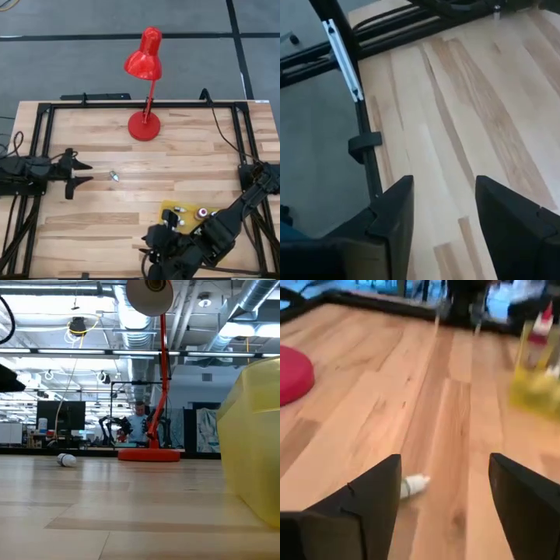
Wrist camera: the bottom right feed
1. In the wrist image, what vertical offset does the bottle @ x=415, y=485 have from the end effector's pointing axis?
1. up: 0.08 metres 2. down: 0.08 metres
2. down: 0.08 metres
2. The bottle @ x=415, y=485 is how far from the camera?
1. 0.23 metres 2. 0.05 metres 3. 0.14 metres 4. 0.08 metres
1. 0.23 metres
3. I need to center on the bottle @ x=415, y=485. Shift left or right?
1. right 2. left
2. left
